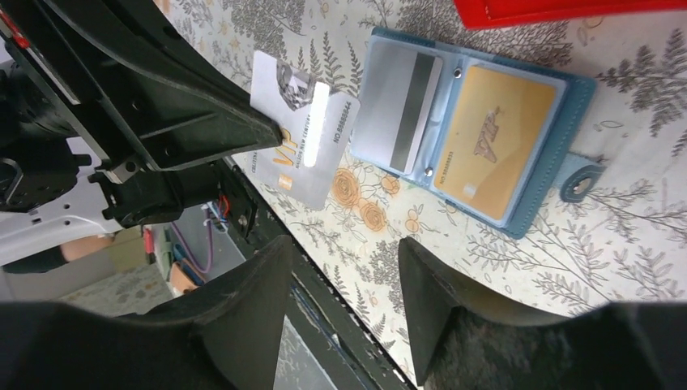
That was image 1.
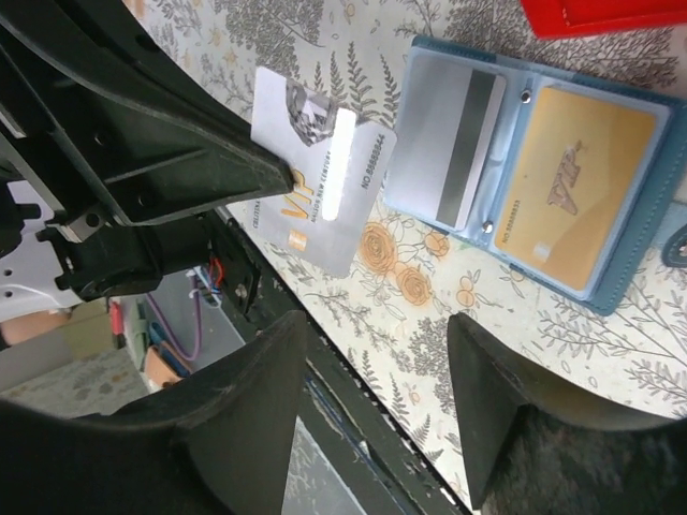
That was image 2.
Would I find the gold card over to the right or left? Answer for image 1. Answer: right
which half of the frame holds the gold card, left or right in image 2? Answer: right
